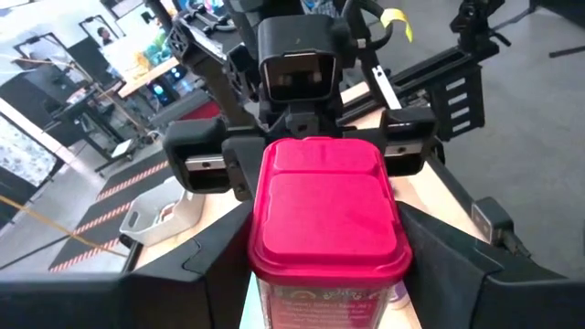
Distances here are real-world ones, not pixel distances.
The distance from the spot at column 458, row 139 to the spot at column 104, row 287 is 194.0 centimetres.
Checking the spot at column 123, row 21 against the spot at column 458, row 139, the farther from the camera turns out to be the spot at column 123, row 21.
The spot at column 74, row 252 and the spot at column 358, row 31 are 334.3 centimetres apart.
